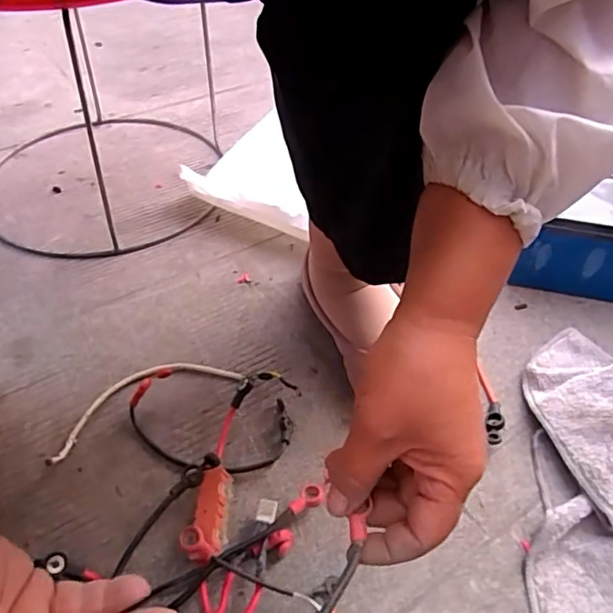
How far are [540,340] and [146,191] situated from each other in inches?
20.58

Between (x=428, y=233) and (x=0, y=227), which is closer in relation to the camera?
(x=428, y=233)

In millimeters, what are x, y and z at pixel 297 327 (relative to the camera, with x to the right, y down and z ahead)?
(-10, 21, 591)

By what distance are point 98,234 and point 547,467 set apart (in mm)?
542

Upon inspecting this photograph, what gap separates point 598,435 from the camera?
476 millimetres

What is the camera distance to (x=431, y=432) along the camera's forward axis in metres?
0.280

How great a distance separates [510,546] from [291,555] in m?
0.170

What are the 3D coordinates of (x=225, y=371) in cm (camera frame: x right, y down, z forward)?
(-7.9, 6.3, 54.4)

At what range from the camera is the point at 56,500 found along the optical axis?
45.0cm

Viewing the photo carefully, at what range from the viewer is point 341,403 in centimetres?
53.0

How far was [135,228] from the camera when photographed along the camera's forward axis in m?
0.688

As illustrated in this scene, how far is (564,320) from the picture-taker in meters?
0.608

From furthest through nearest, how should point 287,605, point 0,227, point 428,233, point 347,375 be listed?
point 0,227 > point 347,375 > point 287,605 > point 428,233

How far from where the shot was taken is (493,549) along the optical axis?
0.447 metres

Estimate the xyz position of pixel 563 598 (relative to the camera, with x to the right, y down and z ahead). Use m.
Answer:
(0.182, 0.206, 0.418)

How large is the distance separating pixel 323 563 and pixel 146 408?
0.203 meters

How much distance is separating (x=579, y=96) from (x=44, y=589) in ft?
1.152

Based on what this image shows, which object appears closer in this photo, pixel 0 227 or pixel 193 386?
pixel 193 386

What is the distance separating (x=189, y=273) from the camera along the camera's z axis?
2.090 ft

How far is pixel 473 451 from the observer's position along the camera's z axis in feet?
0.932

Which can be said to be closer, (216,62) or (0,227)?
(0,227)

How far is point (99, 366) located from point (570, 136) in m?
0.452

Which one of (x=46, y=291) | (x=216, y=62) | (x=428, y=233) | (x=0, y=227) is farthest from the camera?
(x=216, y=62)
